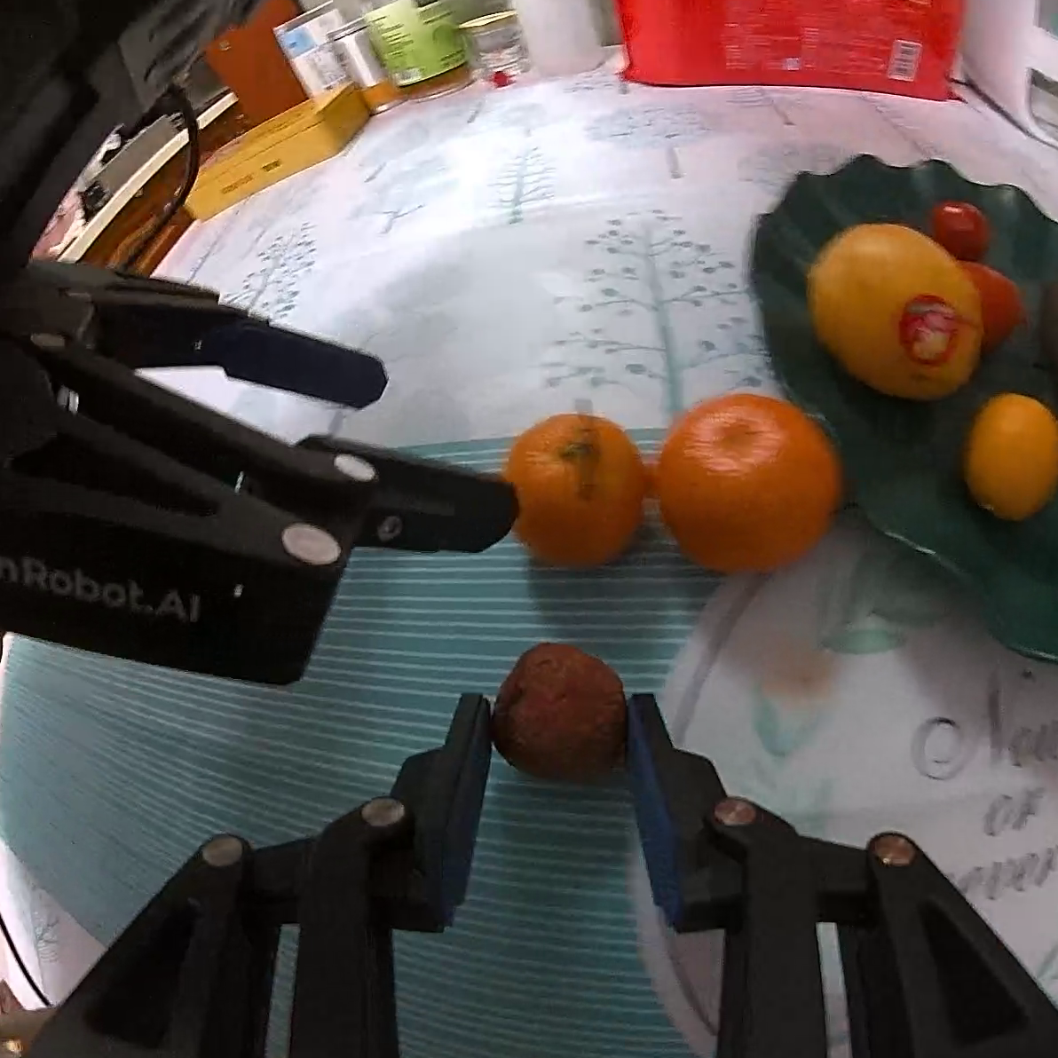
Identify whichever of the small brown-red fruit at pixel x=558, y=712 and the yellow box at pixel x=280, y=147 lies farther from the camera.

yellow box

Tell me if the small brown-red fruit at pixel x=558, y=712 would slide into a 4 centimetres opening without touching the sides.

yes

Nearer to camera: the yellow grapefruit at pixel x=892, y=308, or the dark green plate at pixel x=837, y=215?

yellow grapefruit

Where along the depth axis is the small orange citrus at pixel x=1010, y=453, counting from the camera? Use centimetres. Digits only.

10.5

